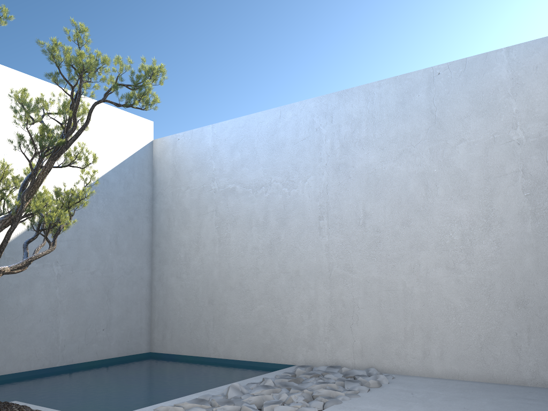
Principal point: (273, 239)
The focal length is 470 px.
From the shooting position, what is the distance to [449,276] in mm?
4047

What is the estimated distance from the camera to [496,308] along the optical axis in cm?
383

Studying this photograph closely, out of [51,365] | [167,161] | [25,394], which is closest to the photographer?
[25,394]

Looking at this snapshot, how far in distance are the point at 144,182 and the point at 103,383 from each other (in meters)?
2.73

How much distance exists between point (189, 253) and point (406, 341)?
2.79 metres

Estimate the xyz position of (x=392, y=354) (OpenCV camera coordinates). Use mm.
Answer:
(1065, 1030, 4270)

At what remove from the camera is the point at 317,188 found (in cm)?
483

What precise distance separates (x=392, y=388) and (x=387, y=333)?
0.73m

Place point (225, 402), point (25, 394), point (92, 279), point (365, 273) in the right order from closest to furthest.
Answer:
point (225, 402), point (25, 394), point (365, 273), point (92, 279)

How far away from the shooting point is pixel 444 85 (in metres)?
4.20

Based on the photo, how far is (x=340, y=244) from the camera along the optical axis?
183 inches

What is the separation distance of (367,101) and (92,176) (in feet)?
8.67

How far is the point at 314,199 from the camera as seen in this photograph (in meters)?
4.84

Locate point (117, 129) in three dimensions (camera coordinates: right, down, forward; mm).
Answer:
(-1911, -1350, 5778)

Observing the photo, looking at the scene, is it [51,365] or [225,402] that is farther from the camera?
[51,365]

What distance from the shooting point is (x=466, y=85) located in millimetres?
4094

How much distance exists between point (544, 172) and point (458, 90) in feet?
3.32

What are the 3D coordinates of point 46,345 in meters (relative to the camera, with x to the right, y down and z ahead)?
(-2.33, 1.08, 4.84)

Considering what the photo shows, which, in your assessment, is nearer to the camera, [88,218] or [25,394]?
[25,394]

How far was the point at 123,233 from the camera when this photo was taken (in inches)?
226

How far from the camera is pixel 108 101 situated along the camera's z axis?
10.2 feet

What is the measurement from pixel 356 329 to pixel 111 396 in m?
2.22

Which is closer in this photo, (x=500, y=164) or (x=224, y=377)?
(x=500, y=164)
